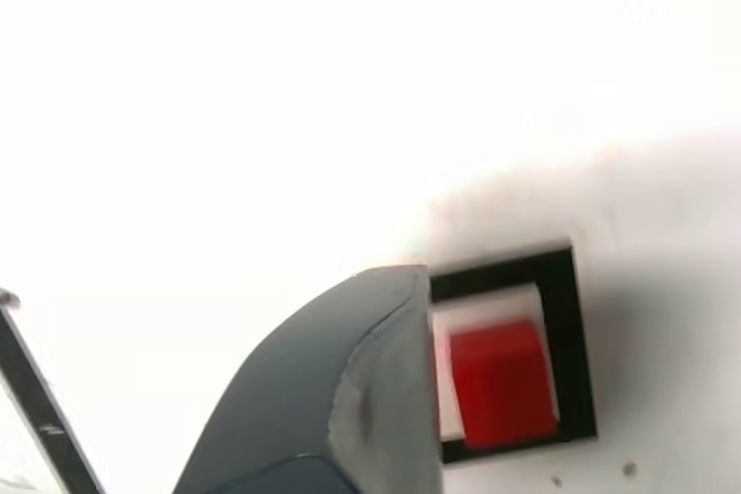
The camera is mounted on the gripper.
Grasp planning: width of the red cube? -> 4.0 centimeters
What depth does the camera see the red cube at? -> 25.1 centimeters
